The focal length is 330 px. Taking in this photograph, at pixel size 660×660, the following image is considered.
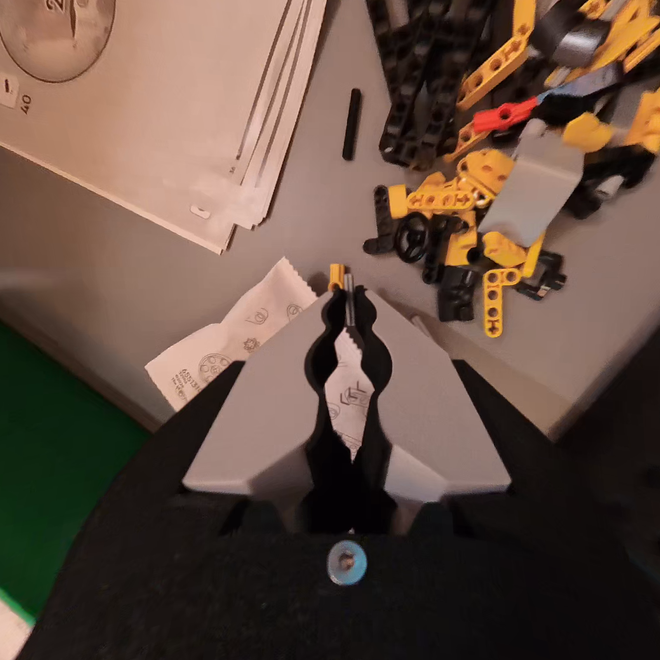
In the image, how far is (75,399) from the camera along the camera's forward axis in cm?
21.3

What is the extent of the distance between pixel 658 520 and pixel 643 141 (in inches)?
6.17

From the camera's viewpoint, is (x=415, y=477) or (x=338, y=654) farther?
(x=415, y=477)

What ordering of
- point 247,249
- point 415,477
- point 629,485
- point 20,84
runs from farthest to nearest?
1. point 20,84
2. point 247,249
3. point 629,485
4. point 415,477

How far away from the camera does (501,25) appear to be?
0.139m

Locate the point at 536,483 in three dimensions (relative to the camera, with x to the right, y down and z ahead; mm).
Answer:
(41, 30, 62)

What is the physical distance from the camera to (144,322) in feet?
0.701

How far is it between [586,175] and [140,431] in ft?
0.888

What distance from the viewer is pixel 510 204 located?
5.13 inches

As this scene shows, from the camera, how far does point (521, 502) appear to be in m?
0.059

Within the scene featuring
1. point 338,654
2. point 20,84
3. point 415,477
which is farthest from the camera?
point 20,84

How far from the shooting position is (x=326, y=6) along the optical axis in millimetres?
161

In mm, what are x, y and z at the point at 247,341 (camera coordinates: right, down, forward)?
(-39, 6, 165)

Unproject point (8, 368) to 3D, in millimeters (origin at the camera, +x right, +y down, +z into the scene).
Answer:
(-185, 23, 206)

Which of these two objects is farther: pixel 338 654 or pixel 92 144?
pixel 92 144

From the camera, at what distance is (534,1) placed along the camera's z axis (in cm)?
13.0

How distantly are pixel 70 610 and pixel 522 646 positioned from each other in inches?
2.45

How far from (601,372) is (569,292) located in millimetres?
41

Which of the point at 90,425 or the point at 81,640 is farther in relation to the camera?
the point at 90,425

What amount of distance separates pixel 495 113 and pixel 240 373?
14.3 centimetres

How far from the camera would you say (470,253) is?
145 millimetres

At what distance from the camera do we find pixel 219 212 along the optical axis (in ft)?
0.616

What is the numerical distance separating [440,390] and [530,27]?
15.7 cm
